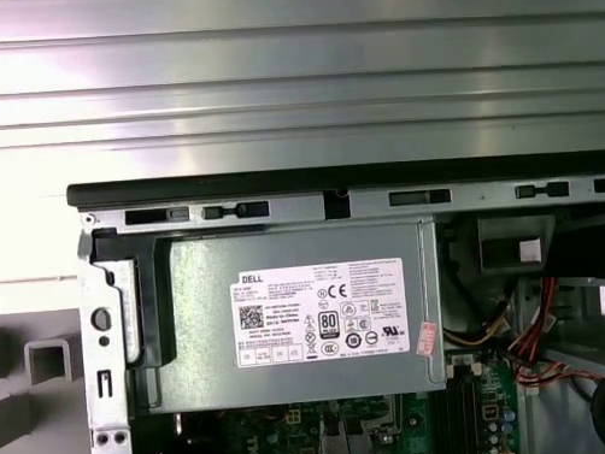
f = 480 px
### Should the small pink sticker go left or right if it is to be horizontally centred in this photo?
left

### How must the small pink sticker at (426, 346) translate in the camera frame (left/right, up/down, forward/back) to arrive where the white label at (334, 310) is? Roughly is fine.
left 42 millimeters, up 17 millimeters, back 2 millimeters

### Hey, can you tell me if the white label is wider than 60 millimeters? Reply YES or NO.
NO

